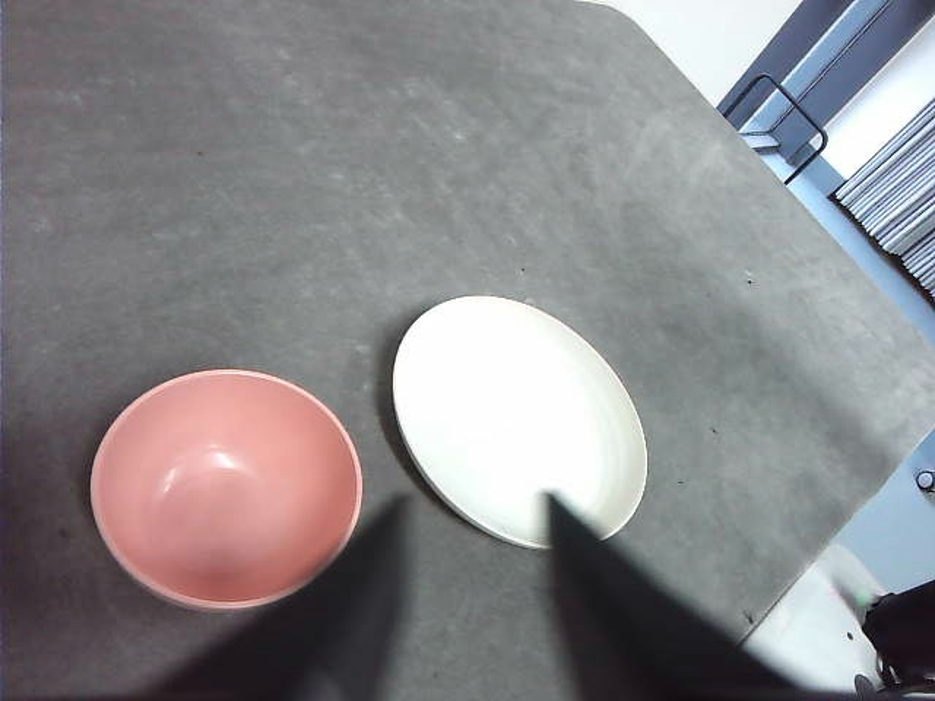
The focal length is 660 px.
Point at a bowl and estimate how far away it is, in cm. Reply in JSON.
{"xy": [224, 487], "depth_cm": 35.2}
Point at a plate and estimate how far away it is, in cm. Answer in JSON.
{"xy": [517, 415], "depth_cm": 47.9}
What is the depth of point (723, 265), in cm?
76.2
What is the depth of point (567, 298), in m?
0.596
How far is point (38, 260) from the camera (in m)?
0.391
